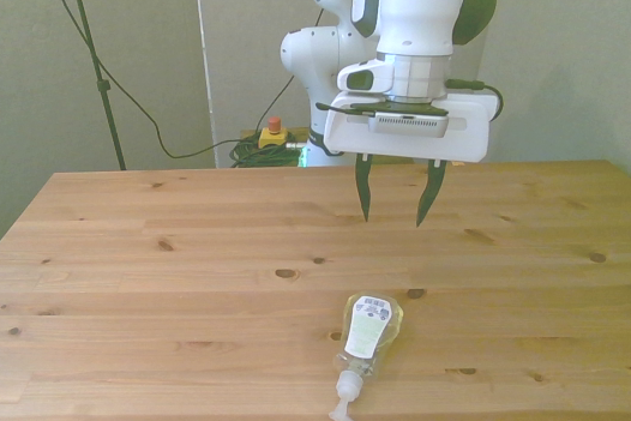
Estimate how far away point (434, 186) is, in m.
0.602
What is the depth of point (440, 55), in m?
0.539
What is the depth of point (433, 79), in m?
0.529
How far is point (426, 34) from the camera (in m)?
0.512
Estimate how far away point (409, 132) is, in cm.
57.7
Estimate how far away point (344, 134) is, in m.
0.597
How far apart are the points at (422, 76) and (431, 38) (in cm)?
3.9
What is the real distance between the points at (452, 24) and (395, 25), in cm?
6.3
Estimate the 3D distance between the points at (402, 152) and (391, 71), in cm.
10.5
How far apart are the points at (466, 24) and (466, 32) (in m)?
0.013
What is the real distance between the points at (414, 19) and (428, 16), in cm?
1.5
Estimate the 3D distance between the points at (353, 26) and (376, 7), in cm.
5.5
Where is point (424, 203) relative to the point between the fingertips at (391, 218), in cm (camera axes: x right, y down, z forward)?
3.3, -2.1, -3.1
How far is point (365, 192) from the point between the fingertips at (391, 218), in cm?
5.6
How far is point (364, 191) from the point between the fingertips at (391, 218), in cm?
5.8
